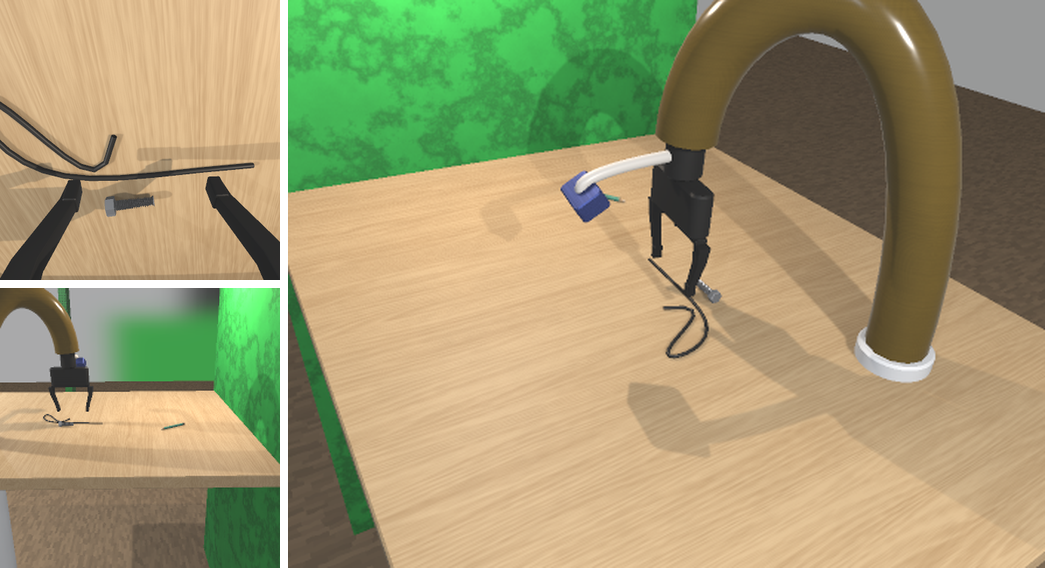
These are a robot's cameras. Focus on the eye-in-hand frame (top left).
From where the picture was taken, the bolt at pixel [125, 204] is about 21.2 cm away.
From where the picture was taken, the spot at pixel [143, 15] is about 14.1 cm away.
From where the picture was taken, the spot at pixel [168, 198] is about 22.7 cm away.
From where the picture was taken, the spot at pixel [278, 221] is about 25.9 cm away.
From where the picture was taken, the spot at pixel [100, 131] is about 18.1 cm away.
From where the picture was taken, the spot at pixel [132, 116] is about 17.6 cm away.
